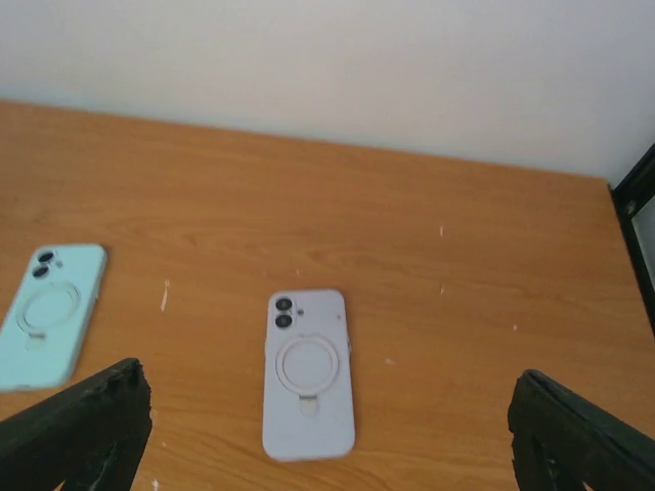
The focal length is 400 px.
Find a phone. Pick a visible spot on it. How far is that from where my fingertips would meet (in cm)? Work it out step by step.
Where the fingertips would meet: pixel (333, 380), depth ≈ 9.6 cm
Phone: pixel (308, 388), depth ≈ 34.4 cm
Forward = object depth - fingertip depth = 34.4 - 9.6 = 24.8 cm
Right of the fingertips ≈ -1.7 cm
Down from the fingertips ≈ 9.2 cm
Distance = √(forward² + right² + down²) = √(24.8² + (-1.7)² + 9.2²) = 26.5 cm
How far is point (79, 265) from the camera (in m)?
0.42
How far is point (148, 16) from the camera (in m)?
0.47
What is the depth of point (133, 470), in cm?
8.8
